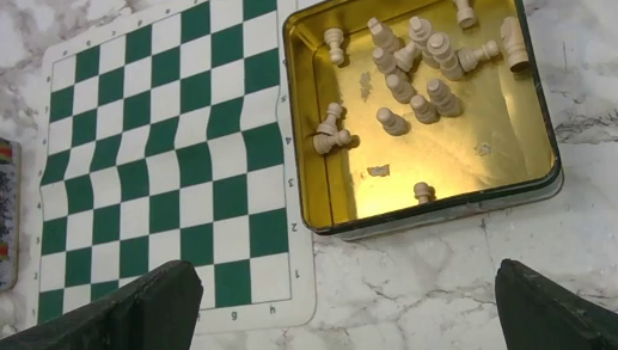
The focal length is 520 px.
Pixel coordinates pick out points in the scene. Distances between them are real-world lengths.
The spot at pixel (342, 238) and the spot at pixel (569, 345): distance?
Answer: 29.9 cm
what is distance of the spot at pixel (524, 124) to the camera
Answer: 34.6 cm
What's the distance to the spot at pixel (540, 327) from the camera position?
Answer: 10.5 cm
